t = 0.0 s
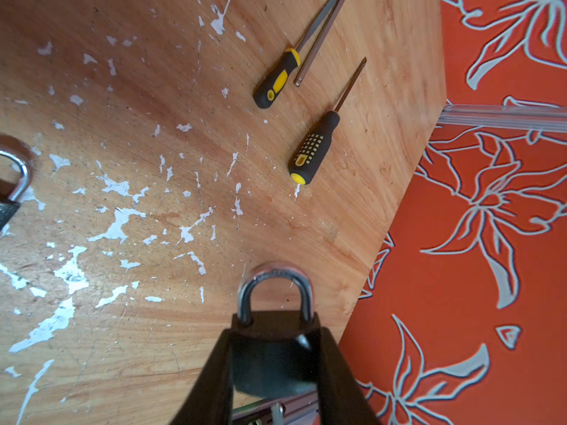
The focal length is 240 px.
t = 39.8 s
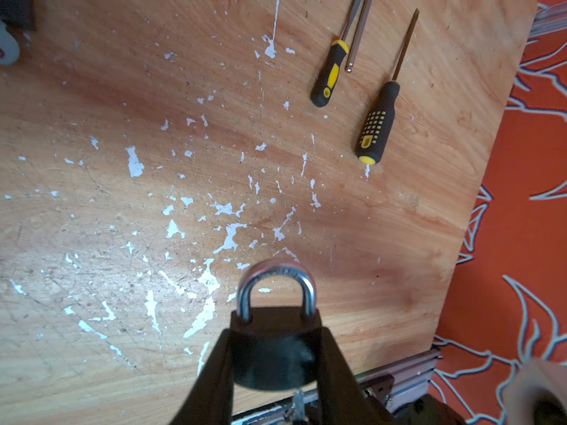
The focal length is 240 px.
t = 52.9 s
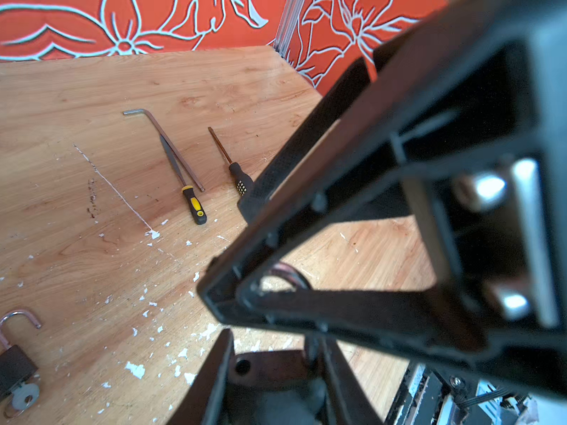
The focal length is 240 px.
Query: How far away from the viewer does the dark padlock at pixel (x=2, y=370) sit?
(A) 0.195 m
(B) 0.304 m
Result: A
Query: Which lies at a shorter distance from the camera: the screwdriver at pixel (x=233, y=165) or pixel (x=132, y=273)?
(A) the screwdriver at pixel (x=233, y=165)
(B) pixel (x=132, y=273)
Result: B
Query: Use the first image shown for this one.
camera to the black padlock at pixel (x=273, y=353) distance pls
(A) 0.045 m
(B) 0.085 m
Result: B
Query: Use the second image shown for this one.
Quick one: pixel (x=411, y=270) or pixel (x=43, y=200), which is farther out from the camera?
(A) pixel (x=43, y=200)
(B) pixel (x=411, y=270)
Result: B
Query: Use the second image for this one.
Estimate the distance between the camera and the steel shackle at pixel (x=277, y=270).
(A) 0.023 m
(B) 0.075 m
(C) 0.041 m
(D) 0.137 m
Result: B
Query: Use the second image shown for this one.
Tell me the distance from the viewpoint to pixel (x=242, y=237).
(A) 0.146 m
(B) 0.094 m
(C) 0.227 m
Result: C
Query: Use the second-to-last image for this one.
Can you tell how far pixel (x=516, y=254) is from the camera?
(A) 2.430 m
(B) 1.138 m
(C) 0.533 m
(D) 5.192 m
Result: C
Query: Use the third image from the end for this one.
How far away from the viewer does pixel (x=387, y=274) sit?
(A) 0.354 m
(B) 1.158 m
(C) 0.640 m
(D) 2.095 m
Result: C
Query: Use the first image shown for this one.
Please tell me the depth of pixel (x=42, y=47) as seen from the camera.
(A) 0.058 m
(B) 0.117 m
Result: B
